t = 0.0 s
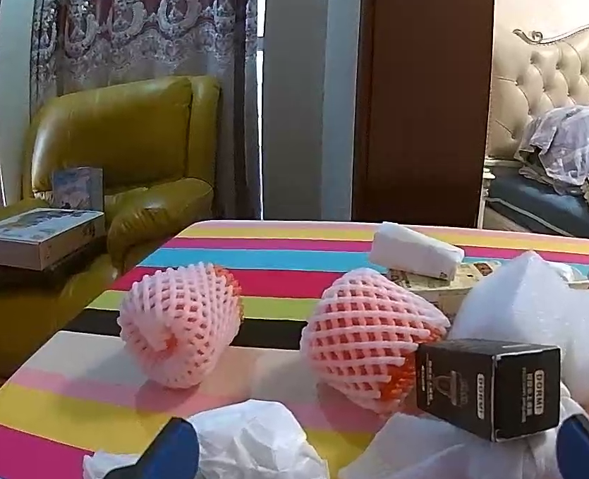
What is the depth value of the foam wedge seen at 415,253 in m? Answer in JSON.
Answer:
{"value_m": 0.314}
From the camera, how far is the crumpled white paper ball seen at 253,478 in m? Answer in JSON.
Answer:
{"value_m": 0.142}
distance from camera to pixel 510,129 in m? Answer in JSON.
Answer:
{"value_m": 1.895}
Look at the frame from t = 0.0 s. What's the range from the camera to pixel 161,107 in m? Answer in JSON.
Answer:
{"value_m": 1.544}
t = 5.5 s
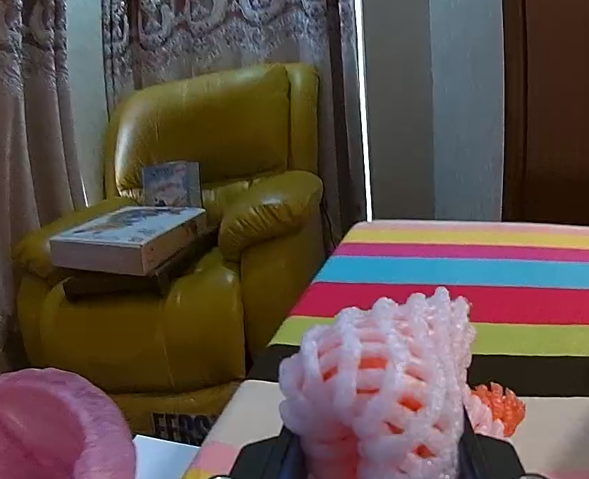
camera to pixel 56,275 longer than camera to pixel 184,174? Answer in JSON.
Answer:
{"value": false}
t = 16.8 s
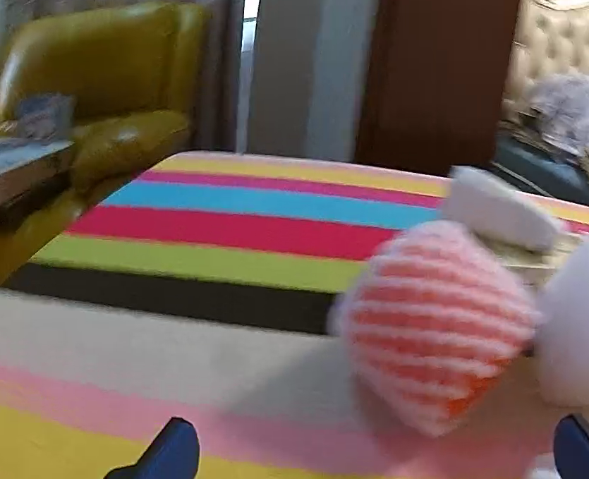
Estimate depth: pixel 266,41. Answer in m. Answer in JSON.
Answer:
{"value_m": 1.439}
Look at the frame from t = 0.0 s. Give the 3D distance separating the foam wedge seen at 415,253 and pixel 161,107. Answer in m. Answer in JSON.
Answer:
{"value_m": 1.462}
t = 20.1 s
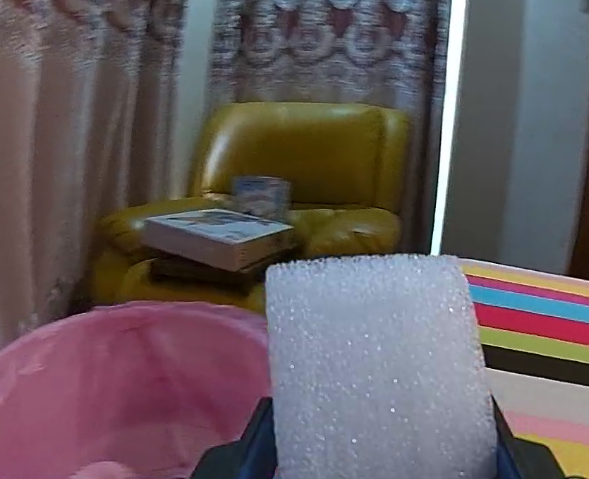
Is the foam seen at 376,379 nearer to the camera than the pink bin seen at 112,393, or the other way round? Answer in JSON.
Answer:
{"value": "foam"}
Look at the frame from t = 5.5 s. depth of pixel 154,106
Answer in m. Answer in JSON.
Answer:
{"value_m": 1.558}
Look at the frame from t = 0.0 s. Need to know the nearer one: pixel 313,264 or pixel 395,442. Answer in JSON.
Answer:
{"value": "pixel 395,442"}
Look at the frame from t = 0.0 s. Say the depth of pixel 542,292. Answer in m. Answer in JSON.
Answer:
{"value_m": 0.226}
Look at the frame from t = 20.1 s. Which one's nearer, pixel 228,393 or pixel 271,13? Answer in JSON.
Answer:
{"value": "pixel 228,393"}
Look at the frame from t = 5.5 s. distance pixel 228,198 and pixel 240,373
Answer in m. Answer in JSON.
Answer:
{"value_m": 0.630}
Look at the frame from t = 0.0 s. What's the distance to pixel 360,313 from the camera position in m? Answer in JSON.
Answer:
{"value_m": 0.247}
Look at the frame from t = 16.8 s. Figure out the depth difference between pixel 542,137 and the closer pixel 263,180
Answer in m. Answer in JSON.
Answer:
{"value_m": 1.103}
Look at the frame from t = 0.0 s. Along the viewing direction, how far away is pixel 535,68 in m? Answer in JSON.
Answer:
{"value_m": 1.817}
